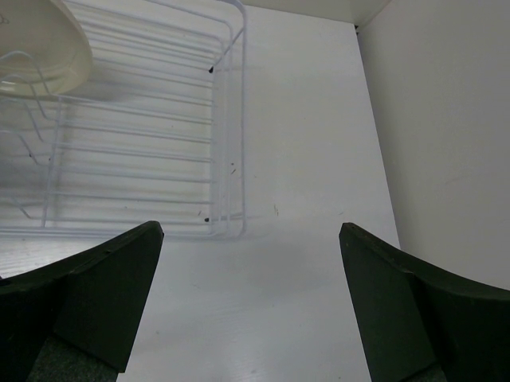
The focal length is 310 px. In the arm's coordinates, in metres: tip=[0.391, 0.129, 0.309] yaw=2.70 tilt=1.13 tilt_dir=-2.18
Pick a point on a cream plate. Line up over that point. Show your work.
Cream plate: at (36, 40)
Spot straight below the gripper: (185, 250)
Gap right in the image ≈ -0.172 m
Gap up in the image ≈ 0.200 m
Image right, in the arm's axes = (cos(yaw), sin(yaw)) = (cos(2.70), sin(2.70)) = (-0.904, 0.427)
Image up, in the arm's axes = (-sin(yaw), cos(yaw)) = (-0.427, -0.904)
Move = gap right · image right + gap up · image up = -0.172 · (-0.904, 0.427) + 0.200 · (-0.427, -0.904) = (0.070, -0.254) m
Goal = tip + move = (0.391, 0.129) + (0.070, -0.254) = (0.461, -0.125) m
Distance to move = √(0.070² + (-0.254)²) = 0.263 m
Lined up before the move (within 0.02 m)? 0.263 ≥ 0.02, so no
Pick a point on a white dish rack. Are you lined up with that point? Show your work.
White dish rack: at (144, 135)
Spot straight below the gripper: (185, 250)
Gap right in the image ≈ -0.066 m
Gap up in the image ≈ 0.154 m
Image right, in the arm's axes = (cos(yaw), sin(yaw)) = (cos(2.70), sin(2.70)) = (-0.904, 0.427)
Image up, in the arm's axes = (-sin(yaw), cos(yaw)) = (-0.427, -0.904)
Move = gap right · image right + gap up · image up = -0.066 · (-0.904, 0.427) + 0.154 · (-0.427, -0.904) = (-0.006, -0.167) m
Goal = tip + move = (0.391, 0.129) + (-0.006, -0.167) = (0.385, -0.038) m
Distance to move = √((-0.006)² + (-0.167)²) = 0.167 m
Lined up (within 0.02 m)? 0.167 ≥ 0.02, so no
